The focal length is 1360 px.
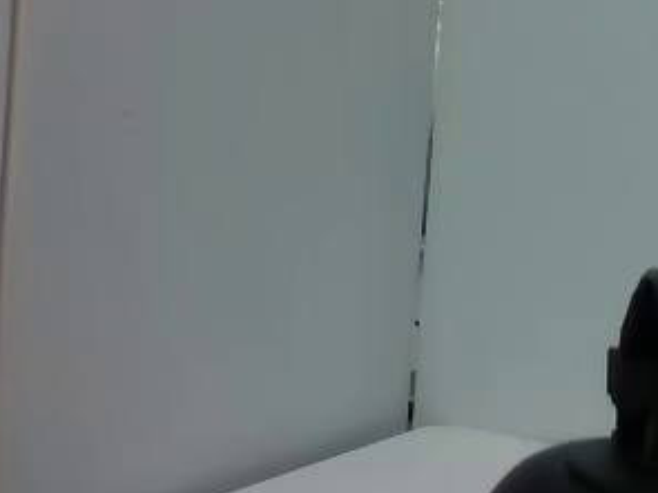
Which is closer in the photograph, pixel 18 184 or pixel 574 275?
pixel 18 184

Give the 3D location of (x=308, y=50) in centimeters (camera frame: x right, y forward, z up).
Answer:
(-1.2, 79.6, 11.6)

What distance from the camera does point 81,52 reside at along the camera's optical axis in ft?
2.081

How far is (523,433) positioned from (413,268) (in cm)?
13.4

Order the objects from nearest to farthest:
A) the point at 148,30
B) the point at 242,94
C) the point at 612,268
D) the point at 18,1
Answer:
the point at 18,1
the point at 148,30
the point at 242,94
the point at 612,268

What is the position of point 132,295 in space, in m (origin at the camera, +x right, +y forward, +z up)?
(-0.097, 0.686, -0.024)

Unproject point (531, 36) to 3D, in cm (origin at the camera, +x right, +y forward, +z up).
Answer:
(13.7, 90.4, 14.2)

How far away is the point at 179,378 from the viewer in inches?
28.68

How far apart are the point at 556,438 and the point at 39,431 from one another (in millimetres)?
397

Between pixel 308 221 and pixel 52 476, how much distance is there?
233 millimetres

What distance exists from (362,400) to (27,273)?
329mm

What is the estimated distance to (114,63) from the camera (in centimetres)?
65.3

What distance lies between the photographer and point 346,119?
33.04 inches

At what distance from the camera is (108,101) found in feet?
2.144

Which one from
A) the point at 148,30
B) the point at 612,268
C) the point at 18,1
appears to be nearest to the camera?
the point at 18,1

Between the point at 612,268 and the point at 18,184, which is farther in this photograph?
the point at 612,268

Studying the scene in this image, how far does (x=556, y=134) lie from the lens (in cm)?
90.0

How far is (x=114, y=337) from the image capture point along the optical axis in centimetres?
68.0

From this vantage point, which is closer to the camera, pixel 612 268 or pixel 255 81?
pixel 255 81

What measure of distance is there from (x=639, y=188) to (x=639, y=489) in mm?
470

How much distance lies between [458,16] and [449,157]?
98mm

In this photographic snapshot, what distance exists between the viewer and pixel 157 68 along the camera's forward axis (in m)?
0.681

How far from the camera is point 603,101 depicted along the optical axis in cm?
88.3
